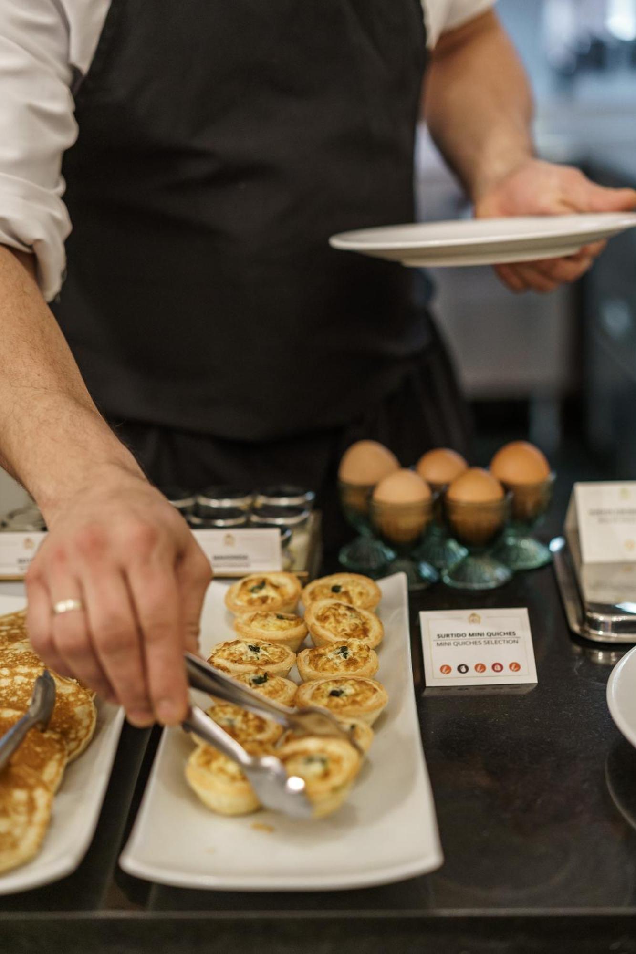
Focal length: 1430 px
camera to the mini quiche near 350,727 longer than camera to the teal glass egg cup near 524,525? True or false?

False.

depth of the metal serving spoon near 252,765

85.1 centimeters from the camera.

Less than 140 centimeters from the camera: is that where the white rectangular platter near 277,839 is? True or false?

True.

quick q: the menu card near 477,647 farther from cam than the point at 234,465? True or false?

False.

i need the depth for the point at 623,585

About 113.2 centimeters from the camera.

